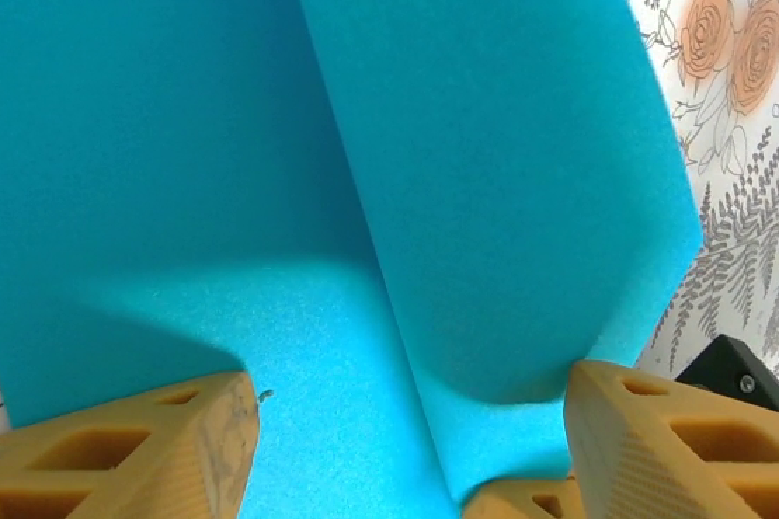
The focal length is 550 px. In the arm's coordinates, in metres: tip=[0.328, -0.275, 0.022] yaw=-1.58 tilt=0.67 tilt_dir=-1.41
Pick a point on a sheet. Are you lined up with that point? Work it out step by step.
Sheet: pixel (444, 129)
Going straight down, the gripper lands at: (368, 359)
Error right in the image: about 0.009 m
Error up in the image: about 0.044 m
Image right, in the arm's axes = (cos(yaw), sin(yaw)) = (cos(-1.58), sin(-1.58)) = (-0.009, -1.000)
Image up, in the arm's axes = (-sin(yaw), cos(yaw)) = (1.000, -0.009)
Move = error right * image right + error up * image up = 0.009 * (-0.009, -1.000) + 0.044 * (1.000, -0.009) = (0.044, -0.009) m
Target = tip + move = (0.328, -0.275) + (0.044, -0.009) = (0.372, -0.284) m
Length of the move = sqrt(0.044^2 + (-0.009)^2) = 0.045 m
Lined up (within 0.02 m)? 0.045 >= 0.02, so no
